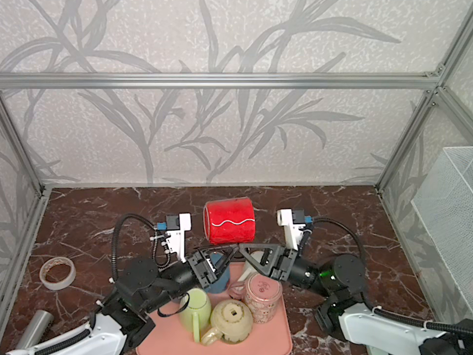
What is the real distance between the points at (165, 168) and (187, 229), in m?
0.595
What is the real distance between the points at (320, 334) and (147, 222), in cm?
55.3
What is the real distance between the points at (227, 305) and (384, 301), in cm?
44.4
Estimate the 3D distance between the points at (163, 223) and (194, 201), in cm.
54.3
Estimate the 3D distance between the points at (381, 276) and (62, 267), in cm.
90.8
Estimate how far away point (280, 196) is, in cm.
122.1
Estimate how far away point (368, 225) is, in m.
1.140
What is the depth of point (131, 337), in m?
0.609
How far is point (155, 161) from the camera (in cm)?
120.9
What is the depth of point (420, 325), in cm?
51.9
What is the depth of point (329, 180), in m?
1.281
